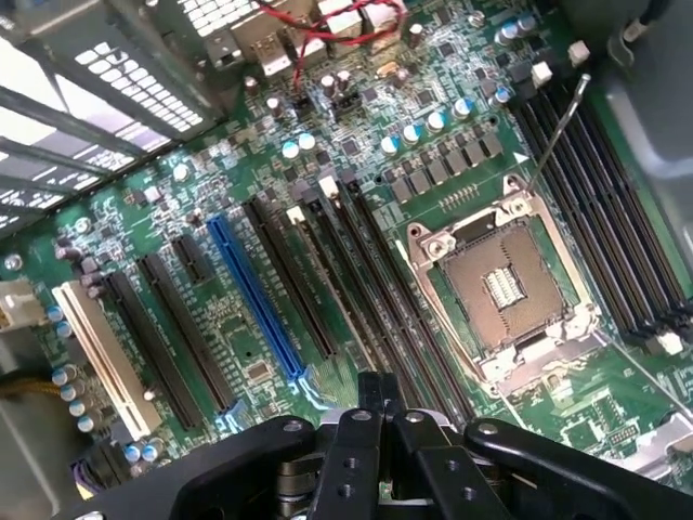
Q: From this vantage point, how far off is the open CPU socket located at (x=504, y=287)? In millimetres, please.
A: 222 millimetres
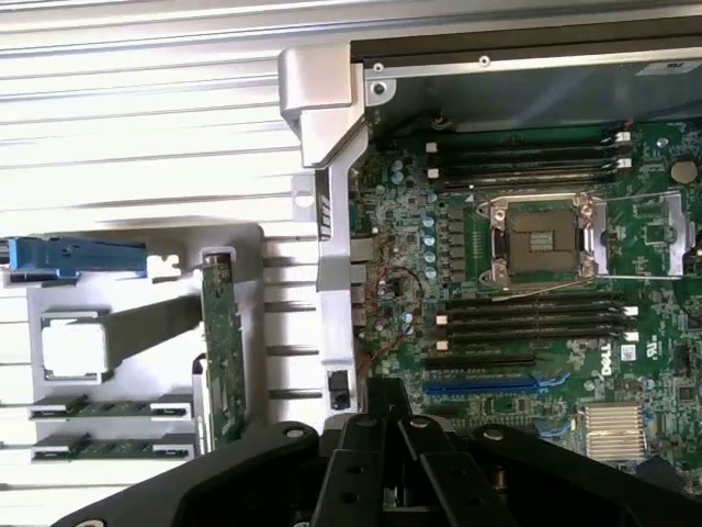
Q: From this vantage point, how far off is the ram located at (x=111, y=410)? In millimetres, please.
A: 375 millimetres
